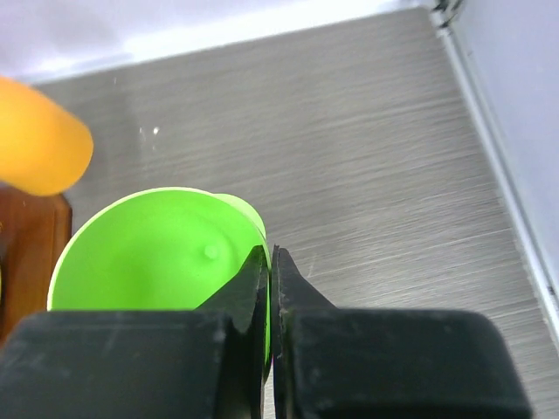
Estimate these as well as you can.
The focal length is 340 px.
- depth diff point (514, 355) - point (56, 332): 330 millimeters
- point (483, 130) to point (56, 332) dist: 494 millimeters
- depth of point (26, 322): 34 millimeters
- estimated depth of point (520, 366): 360 millimeters
